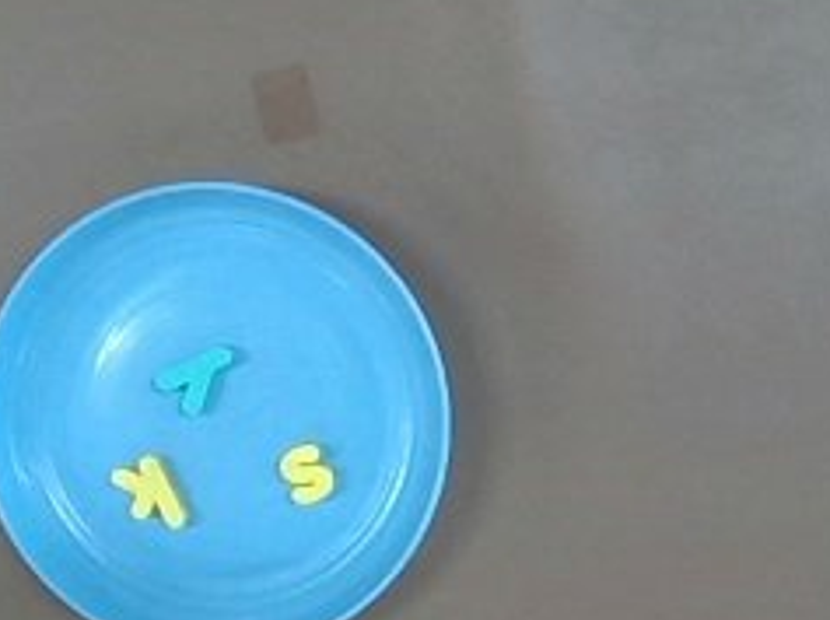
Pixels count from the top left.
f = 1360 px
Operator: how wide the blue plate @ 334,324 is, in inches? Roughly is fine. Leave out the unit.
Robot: 8
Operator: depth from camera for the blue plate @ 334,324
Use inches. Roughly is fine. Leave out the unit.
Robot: 23
